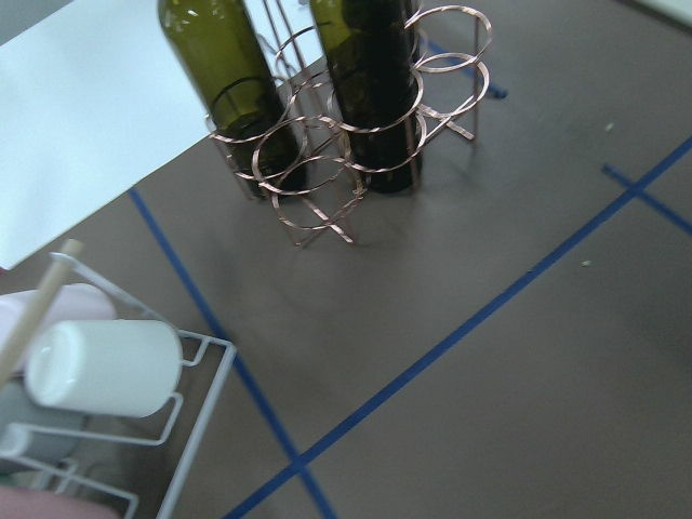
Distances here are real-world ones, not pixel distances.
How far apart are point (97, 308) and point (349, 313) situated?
223mm

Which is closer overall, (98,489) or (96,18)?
(98,489)

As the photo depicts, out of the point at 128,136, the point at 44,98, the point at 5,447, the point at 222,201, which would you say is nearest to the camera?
the point at 5,447

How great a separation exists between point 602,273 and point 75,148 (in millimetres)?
654

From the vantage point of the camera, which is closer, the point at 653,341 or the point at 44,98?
the point at 653,341

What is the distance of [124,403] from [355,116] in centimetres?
31.4

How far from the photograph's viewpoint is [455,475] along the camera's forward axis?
1.346 ft

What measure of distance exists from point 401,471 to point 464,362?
0.11 meters

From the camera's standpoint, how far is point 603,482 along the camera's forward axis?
1.274 feet

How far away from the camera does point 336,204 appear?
1.805 feet

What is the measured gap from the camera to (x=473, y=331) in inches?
18.19

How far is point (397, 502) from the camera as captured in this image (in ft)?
1.34

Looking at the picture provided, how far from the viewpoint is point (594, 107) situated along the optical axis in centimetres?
54.2

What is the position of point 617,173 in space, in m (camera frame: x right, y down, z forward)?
(0.272, -0.089, 0.503)

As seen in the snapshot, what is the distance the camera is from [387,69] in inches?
16.75

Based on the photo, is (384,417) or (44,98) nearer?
(384,417)

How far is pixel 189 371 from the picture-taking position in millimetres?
495

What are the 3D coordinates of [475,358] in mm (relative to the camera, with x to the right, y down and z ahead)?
(115, 86, 451)

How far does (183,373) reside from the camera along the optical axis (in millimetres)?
495

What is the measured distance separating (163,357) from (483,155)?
380 millimetres

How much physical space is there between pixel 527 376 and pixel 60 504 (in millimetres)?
373

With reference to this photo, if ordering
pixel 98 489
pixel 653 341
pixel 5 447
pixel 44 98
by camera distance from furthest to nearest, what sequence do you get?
pixel 44 98
pixel 98 489
pixel 653 341
pixel 5 447

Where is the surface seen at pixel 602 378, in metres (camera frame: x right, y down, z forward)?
(0.215, 0.098, 0.422)
